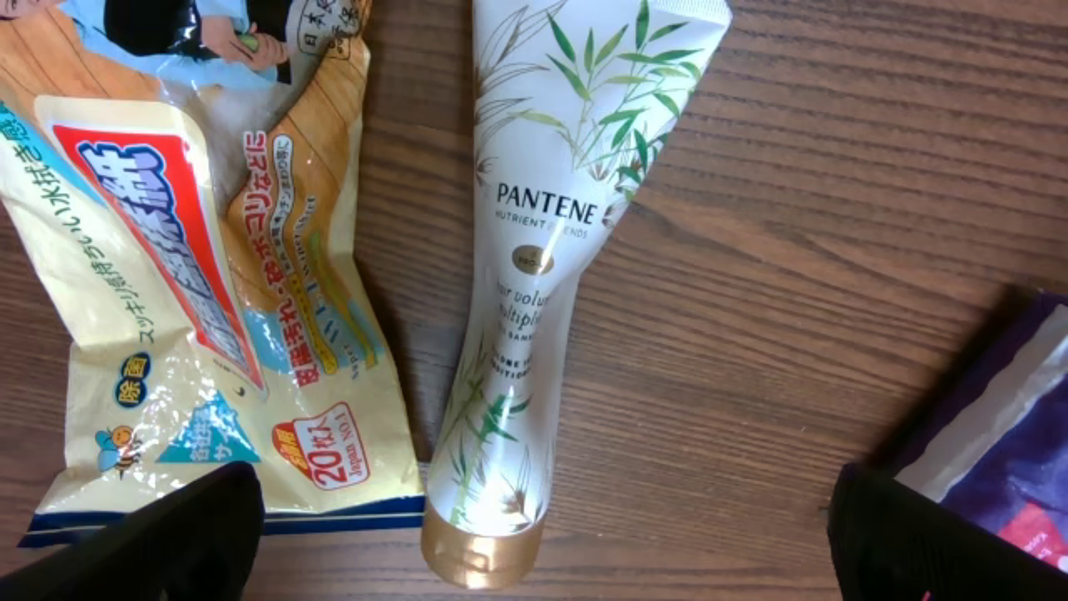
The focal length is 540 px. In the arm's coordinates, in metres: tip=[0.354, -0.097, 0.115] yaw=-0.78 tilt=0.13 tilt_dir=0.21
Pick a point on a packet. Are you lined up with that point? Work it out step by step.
Packet: pixel (179, 109)
Where the gripper would land: (516, 336)
Offset right in the image ≈ -0.082 m
Offset up in the image ≈ 0.063 m
Image right, in the arm's axes = (cos(yaw), sin(yaw)) = (cos(-0.78), sin(-0.78)) = (0.711, -0.703)
Image up, in the arm's axes = (-sin(yaw), cos(yaw)) = (0.703, 0.711)
Move = offset right × image right + offset up × image up = -0.082 × (0.711, -0.703) + 0.063 × (0.703, 0.711) = (-0.014, 0.102) m
New position = tip + move = (0.354, -0.097) + (-0.014, 0.102) = (0.340, 0.005) m
Length of the move = √((-0.014)² + 0.102²) = 0.103 m
Lined up (within 0.02 m)? 0.103 ≥ 0.02, so no
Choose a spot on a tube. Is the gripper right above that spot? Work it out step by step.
Tube: pixel (591, 65)
Where the gripper would land: (516, 336)
Offset right in the image ≈ 0.022 m
Offset up in the image ≈ 0.076 m
Image right, in the arm's axes = (cos(yaw), sin(yaw)) = (cos(-0.78), sin(-0.78)) = (0.711, -0.703)
Image up, in the arm's axes = (-sin(yaw), cos(yaw)) = (0.703, 0.711)
Move = offset right × image right + offset up × image up = 0.022 × (0.711, -0.703) + 0.076 × (0.703, 0.711) = (0.069, 0.039) m
New position = tip + move = (0.354, -0.097) + (0.069, 0.039) = (0.423, -0.058) m
Length of the move = √(0.069² + 0.039²) = 0.079 m
Lined up (within 0.02 m)? 0.079 ≥ 0.02, so no
